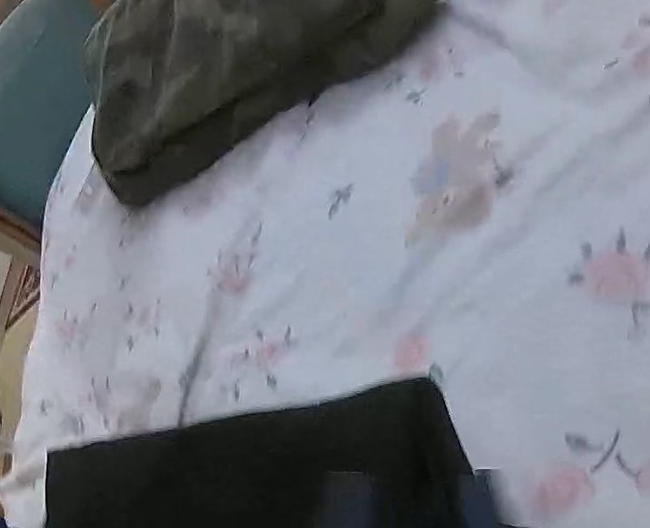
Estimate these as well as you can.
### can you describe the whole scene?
a white sheet with faded pink and beige flowers fills most of the view, with a few wrinkles in it. a dark olive-green bundle of fabric sits near the top, and a flat black item is at the bottom. off the left edge there's a teal surface and a bit of what looks like a patterned floor or rug.

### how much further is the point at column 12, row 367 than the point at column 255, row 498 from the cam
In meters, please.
1.848

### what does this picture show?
a dark olive-green folded cloth item and a black item lying on a white floral sheet.

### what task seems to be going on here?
maybe folding or sorting clothes

